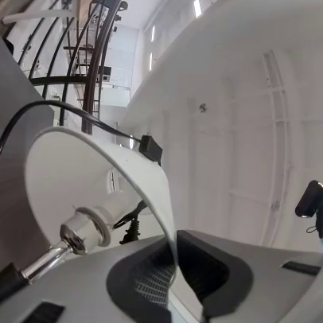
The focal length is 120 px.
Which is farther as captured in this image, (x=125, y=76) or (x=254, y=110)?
(x=125, y=76)

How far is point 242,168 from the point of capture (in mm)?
2284

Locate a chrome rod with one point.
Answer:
(50, 259)

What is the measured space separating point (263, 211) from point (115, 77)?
824.7 centimetres

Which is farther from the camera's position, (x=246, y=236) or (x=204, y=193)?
(x=204, y=193)

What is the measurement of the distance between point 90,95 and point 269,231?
3.347m

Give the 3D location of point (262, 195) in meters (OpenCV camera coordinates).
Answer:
(2.009, 0.644, 1.852)

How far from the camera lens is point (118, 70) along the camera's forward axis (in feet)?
18.683

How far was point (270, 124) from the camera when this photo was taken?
1680 mm

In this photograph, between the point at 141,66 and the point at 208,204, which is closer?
the point at 208,204

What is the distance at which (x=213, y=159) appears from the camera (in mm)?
3037

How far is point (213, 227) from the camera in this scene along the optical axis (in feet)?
9.975

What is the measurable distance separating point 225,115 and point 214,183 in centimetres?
178.4

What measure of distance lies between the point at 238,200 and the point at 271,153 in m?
1.317

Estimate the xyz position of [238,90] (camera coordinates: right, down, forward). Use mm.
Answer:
(1639, -1599, 2158)

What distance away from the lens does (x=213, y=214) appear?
3061 mm

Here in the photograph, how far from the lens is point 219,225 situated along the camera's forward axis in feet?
9.404

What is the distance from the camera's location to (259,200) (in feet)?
6.322
